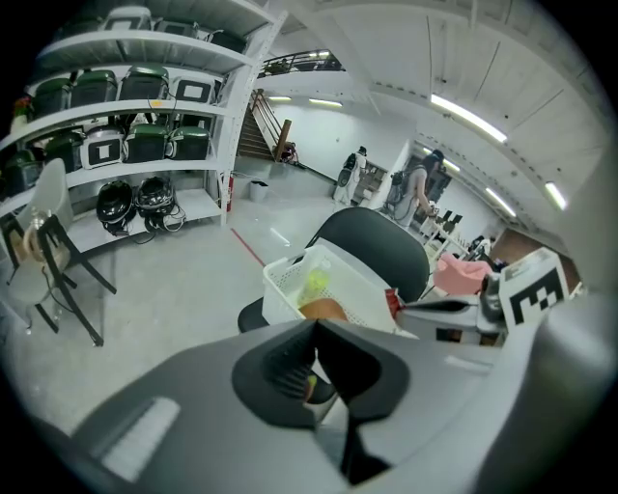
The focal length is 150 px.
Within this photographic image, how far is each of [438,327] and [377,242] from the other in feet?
1.335

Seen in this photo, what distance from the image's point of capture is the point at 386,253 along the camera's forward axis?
0.477 m

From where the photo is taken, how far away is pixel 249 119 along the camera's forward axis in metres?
3.456

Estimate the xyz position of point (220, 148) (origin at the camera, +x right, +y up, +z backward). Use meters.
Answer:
(-0.913, 0.973, -1.121)

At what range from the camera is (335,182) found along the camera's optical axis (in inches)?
164.33

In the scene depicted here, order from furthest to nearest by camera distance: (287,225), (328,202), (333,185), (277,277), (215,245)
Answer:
1. (333,185)
2. (328,202)
3. (287,225)
4. (215,245)
5. (277,277)

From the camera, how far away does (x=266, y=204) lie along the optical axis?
2057 millimetres

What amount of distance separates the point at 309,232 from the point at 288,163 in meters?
3.692

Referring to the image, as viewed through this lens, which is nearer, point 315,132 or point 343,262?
point 343,262

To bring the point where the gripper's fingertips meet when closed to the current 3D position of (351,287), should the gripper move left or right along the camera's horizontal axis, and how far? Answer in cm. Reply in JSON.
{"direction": "right", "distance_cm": 11.7}

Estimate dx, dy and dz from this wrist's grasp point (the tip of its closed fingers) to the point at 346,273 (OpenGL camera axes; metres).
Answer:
(0.100, -0.035, -0.364)

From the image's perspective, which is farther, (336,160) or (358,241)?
(336,160)

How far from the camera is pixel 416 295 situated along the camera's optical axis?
16.14 inches

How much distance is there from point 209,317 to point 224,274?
33.4 centimetres

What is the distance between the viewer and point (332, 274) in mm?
505

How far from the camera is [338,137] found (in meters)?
3.804

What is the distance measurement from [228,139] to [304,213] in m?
1.433

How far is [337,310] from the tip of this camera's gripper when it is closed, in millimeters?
427

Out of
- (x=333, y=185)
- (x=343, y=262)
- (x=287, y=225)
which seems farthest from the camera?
(x=333, y=185)

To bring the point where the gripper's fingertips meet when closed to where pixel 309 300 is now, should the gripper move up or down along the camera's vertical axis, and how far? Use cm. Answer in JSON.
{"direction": "down", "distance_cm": 12.9}

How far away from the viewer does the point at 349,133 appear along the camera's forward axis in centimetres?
360.6

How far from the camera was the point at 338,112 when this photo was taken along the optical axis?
138.15 inches

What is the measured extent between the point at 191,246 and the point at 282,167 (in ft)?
11.650

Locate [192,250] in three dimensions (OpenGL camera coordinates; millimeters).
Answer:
(-950, -26, -950)

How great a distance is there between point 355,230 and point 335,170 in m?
4.377

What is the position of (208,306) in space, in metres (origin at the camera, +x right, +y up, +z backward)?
(-0.626, -0.352, -0.717)

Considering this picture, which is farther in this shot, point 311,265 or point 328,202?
point 328,202
